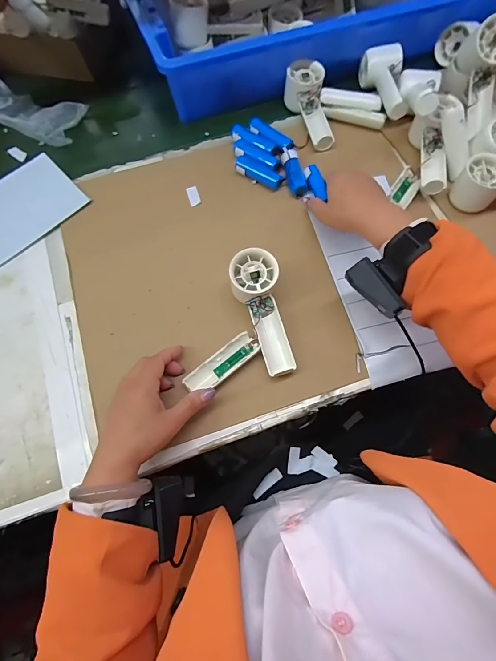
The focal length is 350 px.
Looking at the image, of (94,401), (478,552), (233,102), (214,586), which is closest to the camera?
(478,552)

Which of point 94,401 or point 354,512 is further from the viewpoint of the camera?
point 94,401

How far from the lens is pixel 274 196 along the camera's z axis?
1.697ft

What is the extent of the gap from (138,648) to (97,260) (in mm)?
428

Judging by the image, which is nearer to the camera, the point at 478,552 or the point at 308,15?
the point at 478,552

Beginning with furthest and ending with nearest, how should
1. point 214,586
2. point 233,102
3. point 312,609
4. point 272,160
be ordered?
point 233,102
point 272,160
point 214,586
point 312,609

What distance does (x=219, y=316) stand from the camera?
450mm

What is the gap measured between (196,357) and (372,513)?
264 mm

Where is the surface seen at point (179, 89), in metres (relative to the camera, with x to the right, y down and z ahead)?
(-0.104, -0.363, 0.528)

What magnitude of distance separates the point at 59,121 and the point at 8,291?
11.19 inches

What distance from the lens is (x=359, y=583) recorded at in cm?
21.7

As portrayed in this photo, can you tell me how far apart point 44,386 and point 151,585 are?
0.25 metres

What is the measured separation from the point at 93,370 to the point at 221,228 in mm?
261

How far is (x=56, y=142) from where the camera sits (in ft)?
1.82

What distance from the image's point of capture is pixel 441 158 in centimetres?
49.8

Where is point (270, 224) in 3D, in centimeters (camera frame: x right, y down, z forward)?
(3.2, -15.3, 50.8)

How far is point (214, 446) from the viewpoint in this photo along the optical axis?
40.1 centimetres

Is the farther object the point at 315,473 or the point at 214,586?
the point at 315,473

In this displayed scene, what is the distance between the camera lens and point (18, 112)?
558 mm

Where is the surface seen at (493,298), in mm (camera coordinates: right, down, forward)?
(208, -27, 298)

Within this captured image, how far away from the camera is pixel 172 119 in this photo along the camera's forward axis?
65.5 centimetres

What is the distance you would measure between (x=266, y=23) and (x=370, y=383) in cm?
61.5

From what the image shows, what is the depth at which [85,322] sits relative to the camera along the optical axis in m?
0.45
